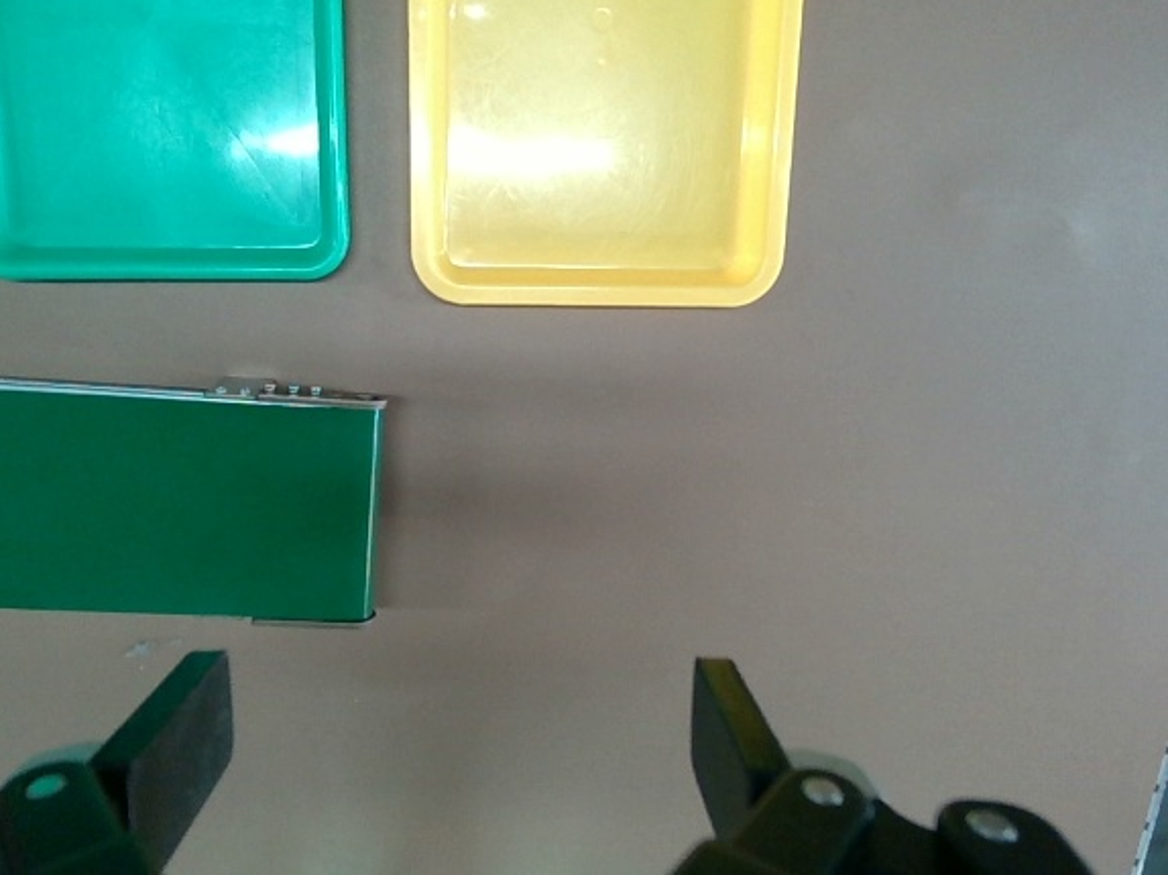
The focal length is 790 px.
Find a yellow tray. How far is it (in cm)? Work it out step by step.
Position in the image: (605, 41)
Edge pixels: (412, 102), (794, 102)
Span in pixels = 794 - 412 = 382 px
Actual span ≈ 26.5 cm
Depth = focal length · actual span / span in pixels = 790 · 26.5 / 382 = 54.8 cm
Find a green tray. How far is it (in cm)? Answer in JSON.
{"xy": [139, 51], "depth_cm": 51.9}
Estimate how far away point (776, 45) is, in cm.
54.3
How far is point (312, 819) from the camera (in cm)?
64.0
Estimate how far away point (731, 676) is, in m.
0.137
